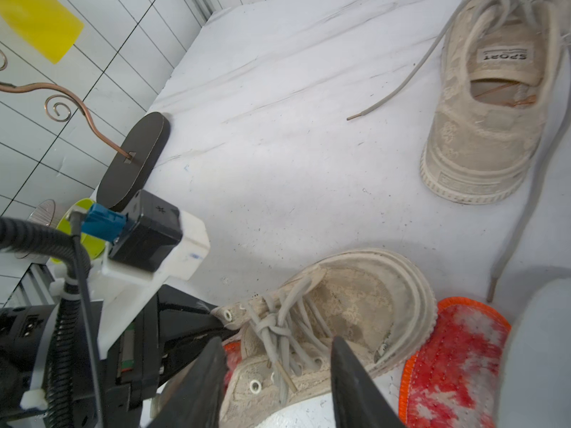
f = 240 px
1. Must the jaws be moved left so they line up with the white tag seen at (519, 54)? Return JSON.
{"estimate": false}
2. Along the gripper's pointing direction, how far is the fingertip plane from the white tag seen at (519, 54)? Use cm. Return JSON.
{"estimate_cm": 16.9}
3. State the up/down offset of the white tag seen at (519, 54) from the gripper's pointing line in the gripper's own frame. Use cm. Return JSON. Count down as positive.
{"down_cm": -10.9}
